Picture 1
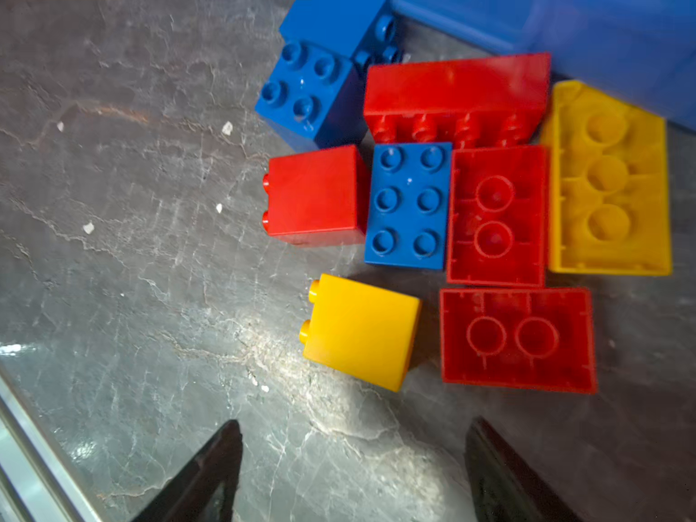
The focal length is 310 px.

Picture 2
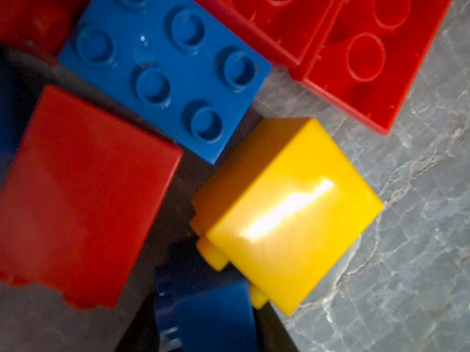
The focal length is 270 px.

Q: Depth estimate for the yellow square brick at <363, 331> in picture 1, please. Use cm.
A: About 11.3 cm.
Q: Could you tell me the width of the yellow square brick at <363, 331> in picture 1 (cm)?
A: About 3.9 cm.
